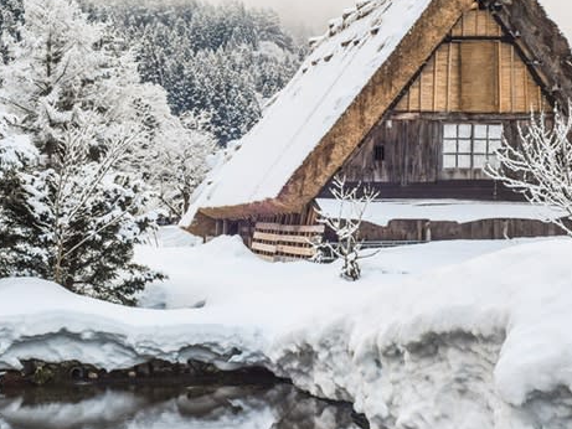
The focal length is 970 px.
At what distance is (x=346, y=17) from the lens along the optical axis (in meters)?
31.5

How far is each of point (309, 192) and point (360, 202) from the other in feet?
3.60

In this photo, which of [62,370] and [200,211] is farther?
[200,211]

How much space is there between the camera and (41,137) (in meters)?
30.8

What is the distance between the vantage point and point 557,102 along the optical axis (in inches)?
896

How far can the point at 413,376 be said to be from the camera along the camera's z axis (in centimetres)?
1105

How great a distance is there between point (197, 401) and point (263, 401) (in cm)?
96

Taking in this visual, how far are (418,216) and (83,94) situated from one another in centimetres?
1489

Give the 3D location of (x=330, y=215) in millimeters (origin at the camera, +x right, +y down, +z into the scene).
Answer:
(951, 11, 20730)

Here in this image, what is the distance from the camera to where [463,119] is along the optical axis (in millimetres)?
22758

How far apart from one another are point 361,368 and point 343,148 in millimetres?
9103

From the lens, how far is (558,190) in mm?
18089

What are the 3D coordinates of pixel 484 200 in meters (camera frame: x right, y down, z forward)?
(4.70, -0.34, 23.10)

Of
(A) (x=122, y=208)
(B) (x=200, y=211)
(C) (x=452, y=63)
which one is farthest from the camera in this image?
(B) (x=200, y=211)

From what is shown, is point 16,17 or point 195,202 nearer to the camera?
point 195,202

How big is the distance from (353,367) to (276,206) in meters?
8.78

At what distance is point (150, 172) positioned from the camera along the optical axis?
54.4 metres

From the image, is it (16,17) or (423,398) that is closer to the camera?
(423,398)

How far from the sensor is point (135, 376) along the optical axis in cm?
1573

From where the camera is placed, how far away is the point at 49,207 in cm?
1806

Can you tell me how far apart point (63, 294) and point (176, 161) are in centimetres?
4309

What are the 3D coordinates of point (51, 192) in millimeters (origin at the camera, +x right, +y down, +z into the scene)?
(-4454, -412, 18318)

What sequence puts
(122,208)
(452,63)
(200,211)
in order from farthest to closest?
(200,211), (452,63), (122,208)
